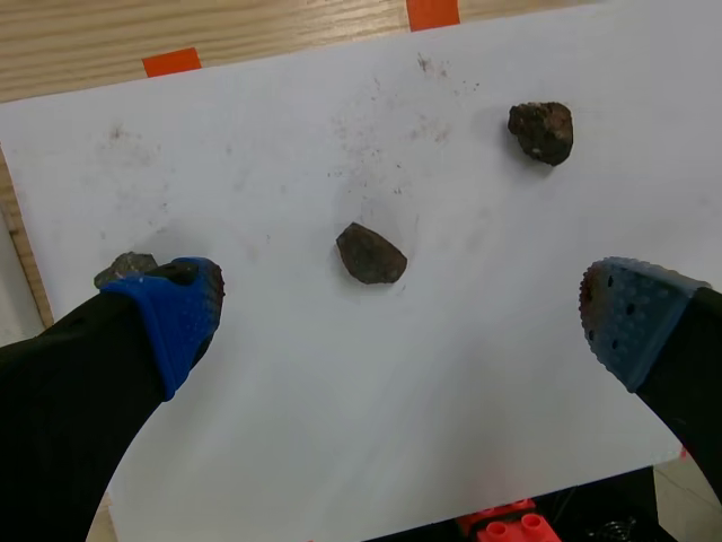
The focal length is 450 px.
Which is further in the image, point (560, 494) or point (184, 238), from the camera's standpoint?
point (560, 494)

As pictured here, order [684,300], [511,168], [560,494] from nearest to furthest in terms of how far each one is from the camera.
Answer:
[684,300], [511,168], [560,494]

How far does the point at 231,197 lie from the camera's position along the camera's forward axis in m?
0.174

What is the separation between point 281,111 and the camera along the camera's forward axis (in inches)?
6.77

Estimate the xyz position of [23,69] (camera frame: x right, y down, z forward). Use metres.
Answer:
(-0.125, -0.076, 0.160)

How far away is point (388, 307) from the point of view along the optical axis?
0.187 m

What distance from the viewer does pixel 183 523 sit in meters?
0.190

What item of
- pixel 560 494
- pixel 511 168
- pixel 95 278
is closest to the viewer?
pixel 95 278

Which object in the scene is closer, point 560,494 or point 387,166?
point 387,166

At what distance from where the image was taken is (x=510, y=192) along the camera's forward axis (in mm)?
186

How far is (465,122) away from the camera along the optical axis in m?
0.180

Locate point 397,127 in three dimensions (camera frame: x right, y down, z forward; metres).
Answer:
(0.013, -0.061, 0.178)

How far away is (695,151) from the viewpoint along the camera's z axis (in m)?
0.193

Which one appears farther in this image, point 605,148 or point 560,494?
point 560,494

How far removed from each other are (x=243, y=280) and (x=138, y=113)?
0.074m

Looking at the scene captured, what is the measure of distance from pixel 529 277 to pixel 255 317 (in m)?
0.118

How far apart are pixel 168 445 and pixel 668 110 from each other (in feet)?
0.842

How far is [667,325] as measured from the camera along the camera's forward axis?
8.1 cm

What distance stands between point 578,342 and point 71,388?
0.636ft

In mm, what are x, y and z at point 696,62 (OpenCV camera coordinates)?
(142, -93, 188)

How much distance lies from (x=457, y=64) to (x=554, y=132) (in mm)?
48

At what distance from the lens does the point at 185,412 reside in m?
0.184

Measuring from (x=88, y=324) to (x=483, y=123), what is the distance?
16.0 centimetres
